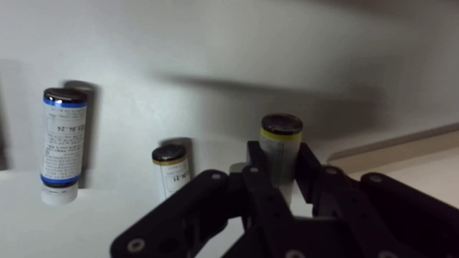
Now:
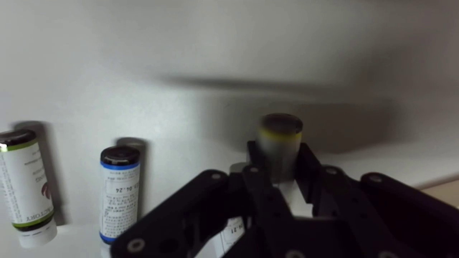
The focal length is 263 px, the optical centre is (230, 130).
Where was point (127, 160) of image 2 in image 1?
[72, 99]
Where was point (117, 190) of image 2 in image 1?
[59, 128]
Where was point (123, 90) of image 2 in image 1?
[73, 30]
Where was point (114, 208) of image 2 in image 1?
[55, 148]
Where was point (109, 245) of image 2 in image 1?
[48, 187]
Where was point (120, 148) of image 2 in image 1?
[68, 90]
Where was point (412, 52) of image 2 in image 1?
[352, 18]
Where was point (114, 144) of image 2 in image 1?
[61, 86]
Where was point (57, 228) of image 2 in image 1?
out of view
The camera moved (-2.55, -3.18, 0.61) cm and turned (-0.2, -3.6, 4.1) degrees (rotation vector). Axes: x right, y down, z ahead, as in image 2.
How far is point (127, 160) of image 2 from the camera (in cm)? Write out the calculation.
Match in image 1: (72, 99)
Lens distortion: small
Without the rotation = (72, 99) rotated by (0.2, 3.6, -4.1) degrees = (92, 110)
Parallax in y = 110 - 160 = -50 px
Pixels from centre = 110 - 130 = -20 px
Depth = (focal length · move down - pixels from centre · move ahead) / parallax = (263 · (-3.18) - (-20) · 0.61) / (-50) = (-836.34 - (-12.2)) / (-50) = -824.14 / (-50) = 16.5 cm
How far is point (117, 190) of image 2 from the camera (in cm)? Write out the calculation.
Match in image 1: (59, 128)
Lens distortion: small
Without the rotation = (59, 128) rotated by (0.2, 3.6, -4.1) degrees = (82, 138)
Parallax in y = 138 - 190 = -52 px
Pixels from centre = 138 - 130 = 8 px
Depth = (focal length · move down - pixels from centre · move ahead) / parallax = (263 · (-3.18) - 8 · 0.61) / (-52) = (-836.34 - 4.88) / (-52) = -841.22 / (-52) = 16.2 cm
